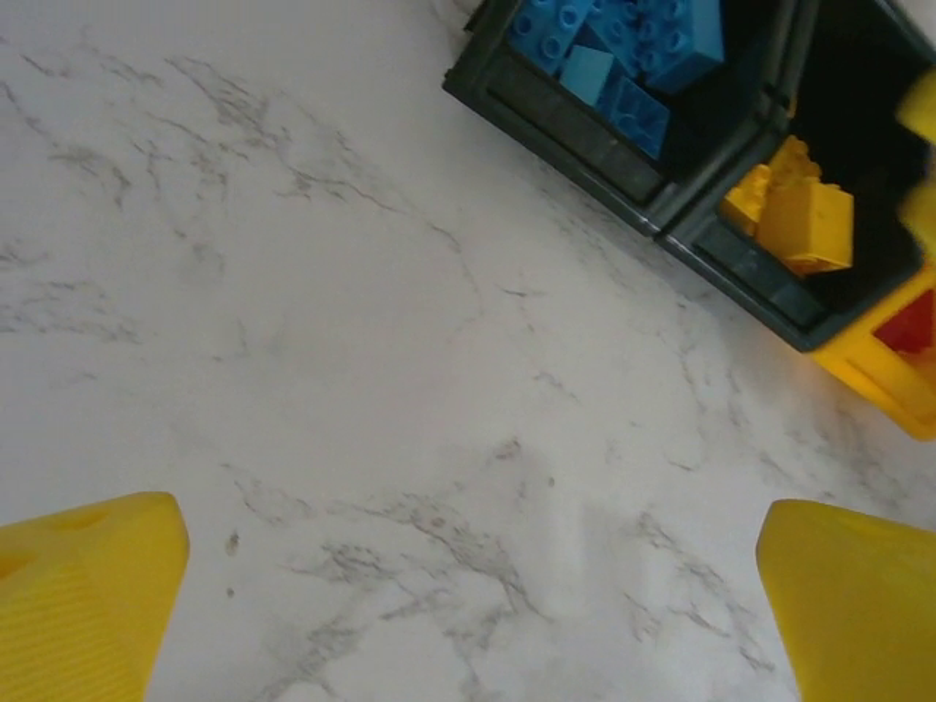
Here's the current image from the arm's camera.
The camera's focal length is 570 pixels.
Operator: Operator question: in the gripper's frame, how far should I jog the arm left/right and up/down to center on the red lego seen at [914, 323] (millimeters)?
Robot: Right by 272 mm and down by 87 mm
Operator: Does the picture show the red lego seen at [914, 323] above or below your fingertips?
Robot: Above
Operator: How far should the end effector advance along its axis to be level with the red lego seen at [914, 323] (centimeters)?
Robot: ~24.9 cm
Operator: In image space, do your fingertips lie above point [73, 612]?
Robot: Yes
